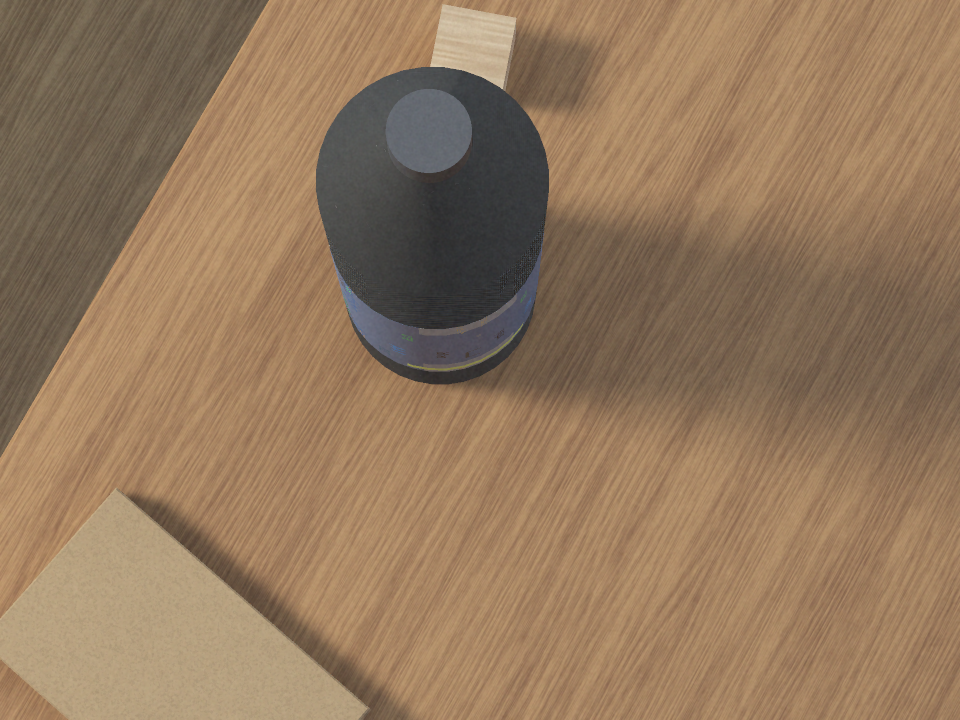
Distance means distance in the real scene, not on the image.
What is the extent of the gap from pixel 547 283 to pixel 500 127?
0.263 m

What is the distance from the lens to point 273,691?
1.193 meters

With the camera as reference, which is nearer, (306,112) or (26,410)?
(306,112)

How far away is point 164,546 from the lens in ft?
3.947

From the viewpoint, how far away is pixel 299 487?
1228 mm

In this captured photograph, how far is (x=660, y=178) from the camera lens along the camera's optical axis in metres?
1.250

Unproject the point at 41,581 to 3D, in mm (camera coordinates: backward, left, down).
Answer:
(-1201, 196, 99)

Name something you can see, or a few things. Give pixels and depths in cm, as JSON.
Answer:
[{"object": "bottle", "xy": [435, 220], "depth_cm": 97.1}]

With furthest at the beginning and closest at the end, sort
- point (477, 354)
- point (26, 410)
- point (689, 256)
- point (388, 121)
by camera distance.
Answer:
point (26, 410) > point (689, 256) > point (477, 354) > point (388, 121)

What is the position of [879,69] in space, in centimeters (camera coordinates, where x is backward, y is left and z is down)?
(-125.8, -18.7, -13.6)

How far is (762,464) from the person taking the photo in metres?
1.230

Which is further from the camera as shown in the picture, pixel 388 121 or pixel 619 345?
pixel 619 345

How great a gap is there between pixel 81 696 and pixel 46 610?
0.041m

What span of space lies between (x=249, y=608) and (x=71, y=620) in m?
0.079

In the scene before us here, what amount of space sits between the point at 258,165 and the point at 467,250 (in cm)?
28.5

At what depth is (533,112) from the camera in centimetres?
125.5

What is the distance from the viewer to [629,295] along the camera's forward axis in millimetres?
1242

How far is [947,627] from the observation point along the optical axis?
121.9cm
